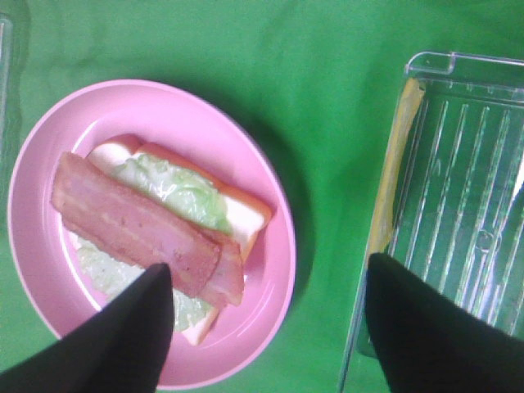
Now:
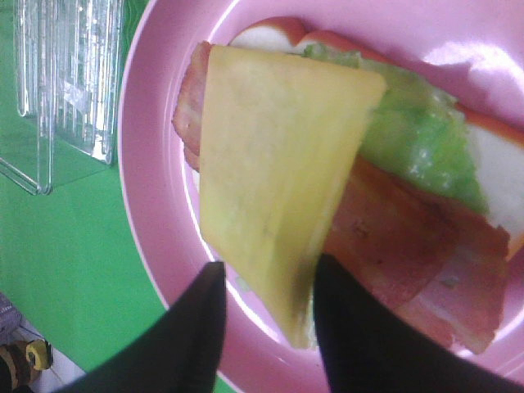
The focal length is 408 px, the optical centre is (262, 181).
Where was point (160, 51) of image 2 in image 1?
[39, 156]
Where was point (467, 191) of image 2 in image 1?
[222, 226]
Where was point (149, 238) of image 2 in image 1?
[36, 286]
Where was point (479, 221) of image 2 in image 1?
[228, 239]
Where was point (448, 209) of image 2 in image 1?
[215, 235]
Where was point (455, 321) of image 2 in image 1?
[227, 292]
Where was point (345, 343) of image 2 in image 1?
on the gripper
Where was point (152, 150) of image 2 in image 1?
[34, 222]
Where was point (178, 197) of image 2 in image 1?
[56, 254]
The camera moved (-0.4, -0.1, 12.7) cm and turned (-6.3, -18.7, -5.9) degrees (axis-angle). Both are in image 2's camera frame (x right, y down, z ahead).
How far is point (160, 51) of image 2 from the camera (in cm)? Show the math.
Match in image 1: (39, 156)
Lens distortion: small
Without the rotation = (39, 156) rotated by (6.3, 18.7, 5.9) degrees = (194, 101)
Shift in y = 101 - 51 = 50 px
Pixels from centre = 101 - 181 = -80 px
Depth = (focal length · move down - pixels from centre · move ahead) / shift = (408 · (-0.1) - (-80) · 12.7) / 50 = (-40.8 - (-1016)) / 50 = 975.2 / 50 = 19.5 cm
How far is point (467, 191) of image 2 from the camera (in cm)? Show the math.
Match in image 1: (222, 226)
Lens distortion: small
Without the rotation = (222, 226) rotated by (6.3, 18.7, 5.9) degrees = (354, 184)
Shift in x = 354 - 467 = -113 px
Pixels from centre = 354 - 262 = 92 px
Depth = (focal length · move right - pixels from centre · move ahead) / shift = (408 · (-0.4) - 92 · 12.7) / (-113) = (-163.2 - 1168.4) / (-113) = -1331.6 / (-113) = 11.8 cm
